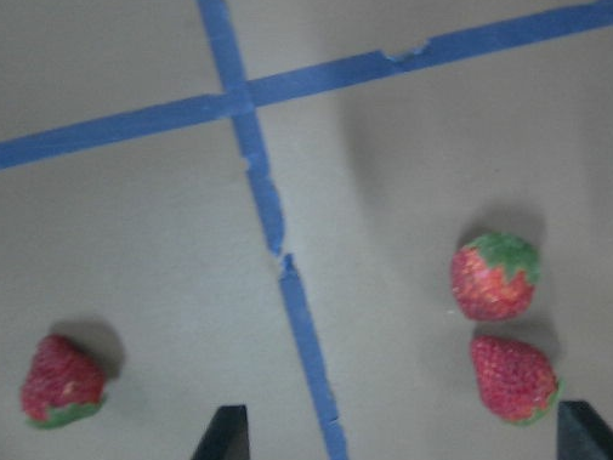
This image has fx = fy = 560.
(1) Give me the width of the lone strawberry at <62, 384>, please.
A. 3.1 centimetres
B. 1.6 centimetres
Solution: A. 3.1 centimetres
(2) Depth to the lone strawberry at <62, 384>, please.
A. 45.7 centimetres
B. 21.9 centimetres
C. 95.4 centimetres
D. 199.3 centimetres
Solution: B. 21.9 centimetres
